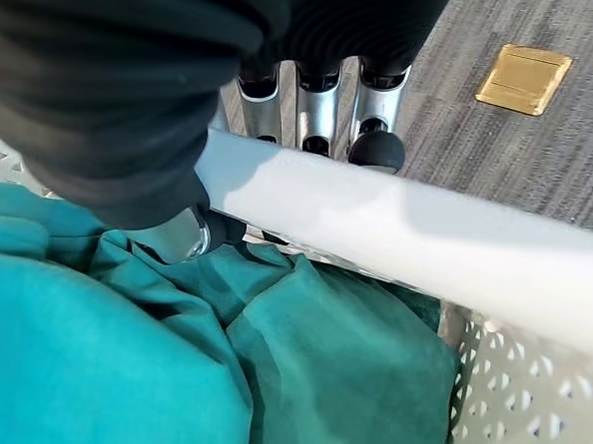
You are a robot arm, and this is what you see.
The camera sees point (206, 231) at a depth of 9.5cm.
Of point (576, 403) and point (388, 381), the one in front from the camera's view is point (576, 403).
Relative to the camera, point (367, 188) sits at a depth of 8.0cm.
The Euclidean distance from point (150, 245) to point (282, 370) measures 7.7cm.
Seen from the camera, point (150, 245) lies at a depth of 8.8cm.
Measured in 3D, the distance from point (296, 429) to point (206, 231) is 8.9cm.
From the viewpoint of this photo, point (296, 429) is 12.4cm away.
